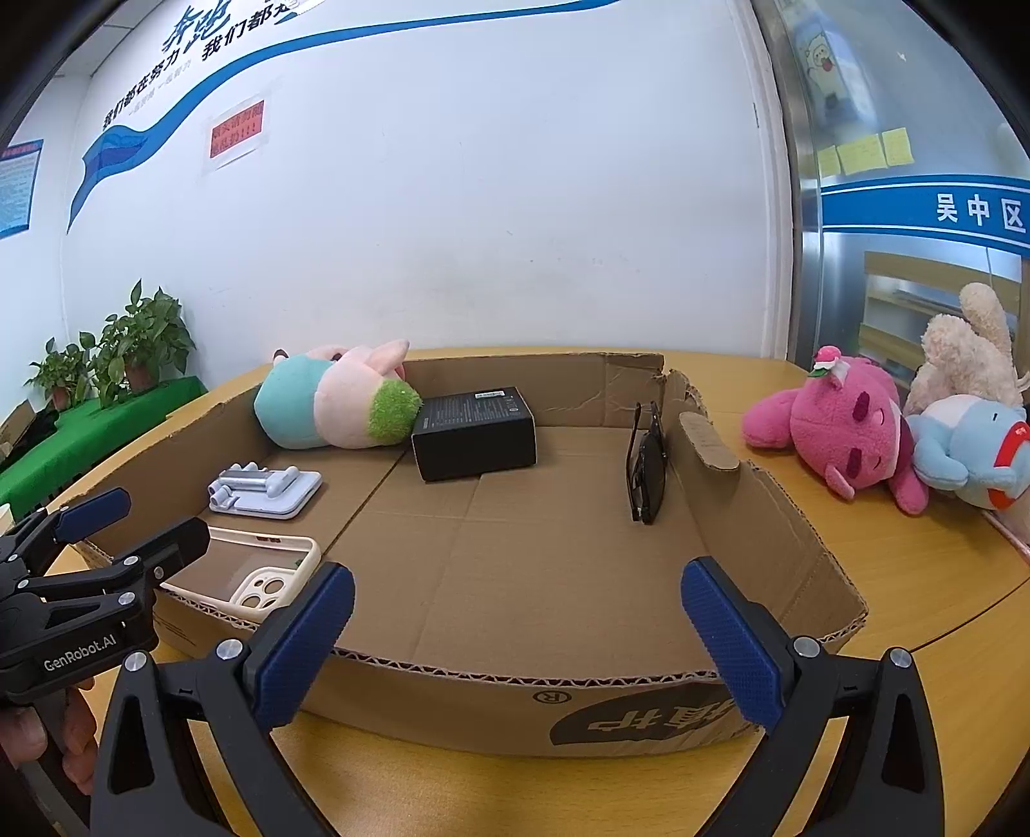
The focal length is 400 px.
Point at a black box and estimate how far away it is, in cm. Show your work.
Location: (477, 432)
Opposite edges: (413, 443), (535, 425)
Size in the image = √((535 - 413)² + (443 - 425)²) = 123 px
Actual size ≈ 10.0 cm
Depth = focal length · actual size / size in the image = 400 · 10.0 / 123 = 32.5 cm
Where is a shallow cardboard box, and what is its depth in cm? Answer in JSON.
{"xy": [772, 514], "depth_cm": 16.5}
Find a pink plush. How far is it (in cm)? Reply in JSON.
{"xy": [844, 432], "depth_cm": 25.5}
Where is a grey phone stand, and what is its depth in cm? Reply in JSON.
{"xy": [264, 492], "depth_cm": 28.4}
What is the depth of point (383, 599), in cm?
20.9
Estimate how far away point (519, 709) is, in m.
0.097
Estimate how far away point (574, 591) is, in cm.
21.2
